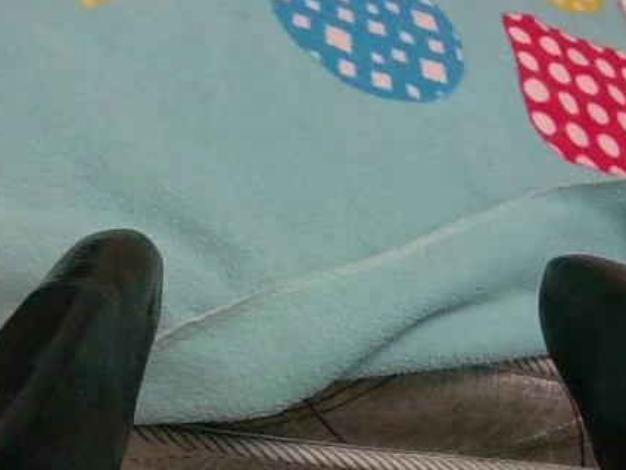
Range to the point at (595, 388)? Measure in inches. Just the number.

3.4

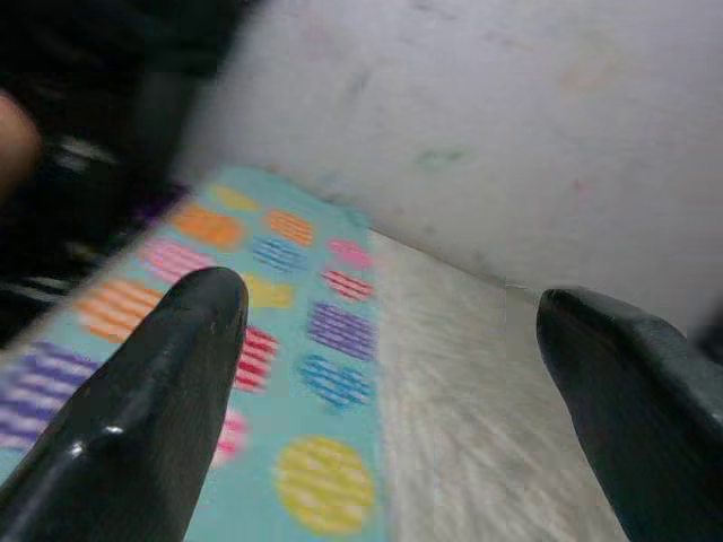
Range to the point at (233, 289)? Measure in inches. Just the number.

3.6

